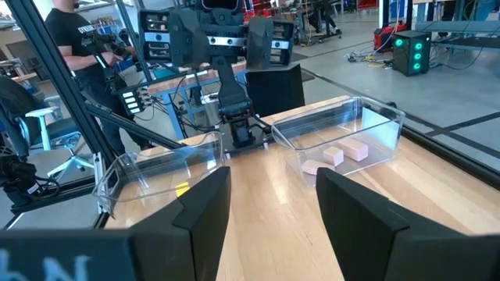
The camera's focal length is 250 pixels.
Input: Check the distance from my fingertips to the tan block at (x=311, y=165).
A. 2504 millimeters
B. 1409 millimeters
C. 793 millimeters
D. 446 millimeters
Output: D.
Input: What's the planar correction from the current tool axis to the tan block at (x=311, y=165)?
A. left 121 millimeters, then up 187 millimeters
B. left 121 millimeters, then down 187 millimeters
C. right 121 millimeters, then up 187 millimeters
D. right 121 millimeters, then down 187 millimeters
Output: D.
